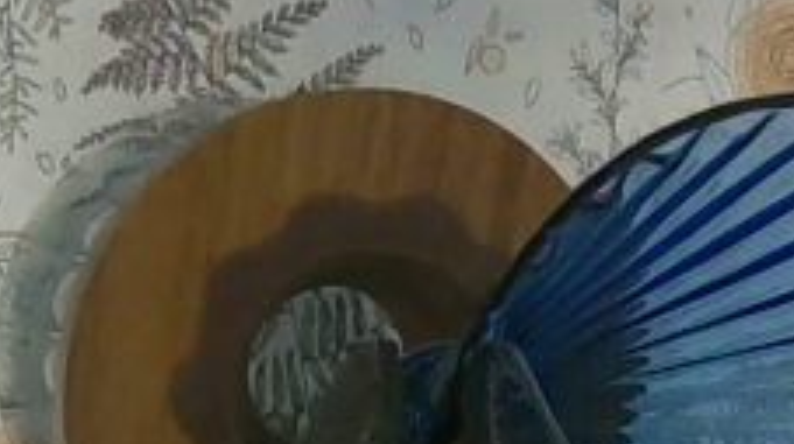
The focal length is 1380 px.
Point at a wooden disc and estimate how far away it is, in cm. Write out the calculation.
Pixel: (397, 197)
Edge pixels: (67, 439), (483, 120)
Apparent size = sqrt((483 - 67)**2 + (439 - 120)**2) = 524 px
Physical size ~ 8.5 cm
Distance = focal length * physical size / apparent size = 1380 * 8.5 / 524 = 22.4 cm
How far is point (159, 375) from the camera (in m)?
0.214
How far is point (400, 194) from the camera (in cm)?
22.9
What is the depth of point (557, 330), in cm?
17.5
